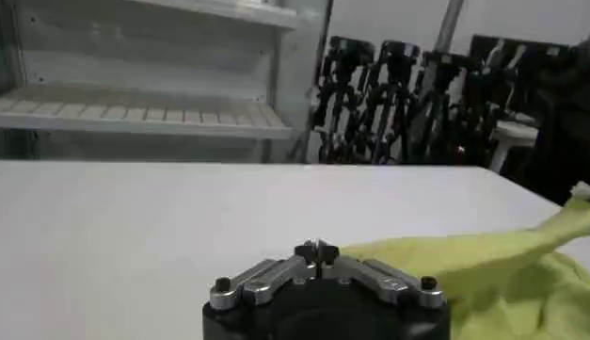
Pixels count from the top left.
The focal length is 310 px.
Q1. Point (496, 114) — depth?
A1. 57.7 in

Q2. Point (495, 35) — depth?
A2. 76.9 in

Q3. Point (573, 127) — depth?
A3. 37.7 in

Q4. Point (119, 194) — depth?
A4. 18.0 in

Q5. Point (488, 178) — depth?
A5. 31.1 in

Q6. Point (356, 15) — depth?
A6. 63.0 in

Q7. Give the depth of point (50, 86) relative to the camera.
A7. 44.1 in

